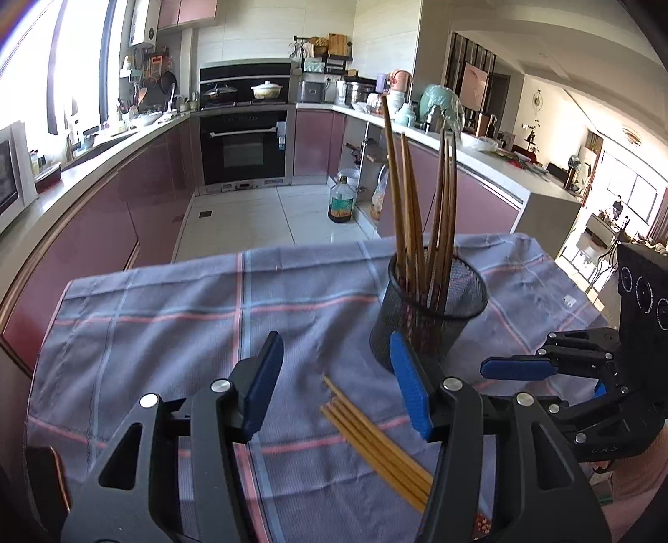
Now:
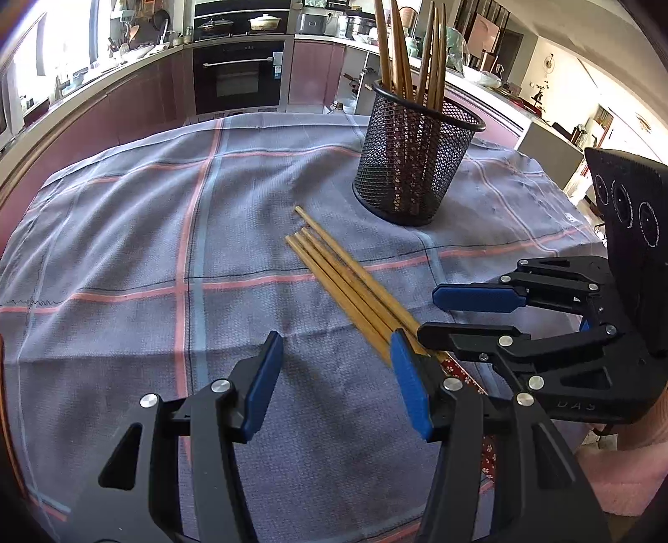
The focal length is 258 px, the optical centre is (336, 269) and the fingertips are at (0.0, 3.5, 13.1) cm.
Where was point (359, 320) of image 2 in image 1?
[378, 467]
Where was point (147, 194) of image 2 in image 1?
[186, 349]
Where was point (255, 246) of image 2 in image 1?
[297, 417]
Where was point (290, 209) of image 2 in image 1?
[320, 378]
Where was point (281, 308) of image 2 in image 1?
[323, 465]
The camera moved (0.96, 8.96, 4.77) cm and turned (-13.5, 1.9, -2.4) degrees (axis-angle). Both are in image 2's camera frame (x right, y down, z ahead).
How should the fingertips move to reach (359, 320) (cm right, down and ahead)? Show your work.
Same point in image 1: (378, 467)
Lens distortion: too large to triangulate
Depth by eye: about 14.4 cm
Right of the camera = (x - centre x) * depth / focal length = (359 - 336) * 14.4 / 258 = 1.3 cm
Down from the camera = (y - centre y) * depth / focal length = (320 - 269) * 14.4 / 258 = 2.8 cm
From the fingertips = (right, down, depth) - fingertips = (1.3, 2.8, 14.4) - (0.0, 3.5, 13.1) = (1.3, -0.7, 1.3) cm
Is that point where the fingertips would close? maybe
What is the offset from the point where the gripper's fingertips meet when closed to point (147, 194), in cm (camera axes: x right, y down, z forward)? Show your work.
Same point in image 1: (186, 349)
Lens distortion: too large to triangulate
Depth by eye: about 17.5 cm
Right of the camera: about -16.7 cm
Down from the camera: about -6.7 cm
From the fingertips = (right, down, depth) - fingertips = (-16.7, -6.7, 17.5) - (0.0, 3.5, 13.1) = (-16.7, -10.2, 4.4) cm
Is that point where the fingertips would close? no
